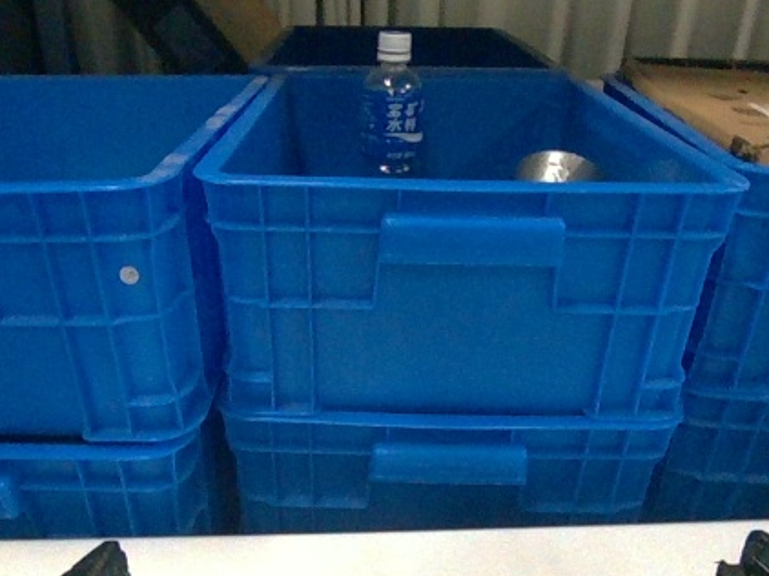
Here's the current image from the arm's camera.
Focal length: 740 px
gripper advance to level with the blue box at pixel x=465, y=288 = 33 cm
the blue box at pixel x=465, y=288 side relative to gripper (left/right) = Right
